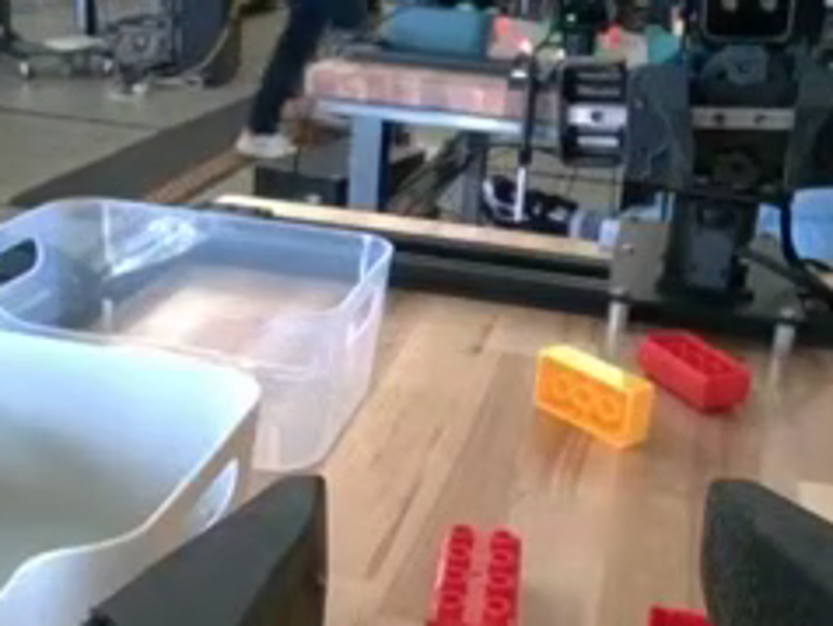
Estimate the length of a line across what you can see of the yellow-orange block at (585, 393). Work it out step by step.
Real size ≈ 6.9 cm
Edge pixels: (535, 370), (650, 423)
Size in pixels = sqrt((650 - 535)^2 + (423 - 370)^2) = 127 px
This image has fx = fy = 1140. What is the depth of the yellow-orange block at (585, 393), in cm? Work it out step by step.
Depth = focal length * real size / size in pixels = 1140 * 6.9 / 127 = 61.9 cm
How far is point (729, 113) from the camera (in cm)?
59.4
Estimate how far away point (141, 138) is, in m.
4.639
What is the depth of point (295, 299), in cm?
72.9
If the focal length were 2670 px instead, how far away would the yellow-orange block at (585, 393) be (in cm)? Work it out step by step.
Depth = focal length * real size / size in pixels = 2670 * 6.9 / 127 = 145.1 cm
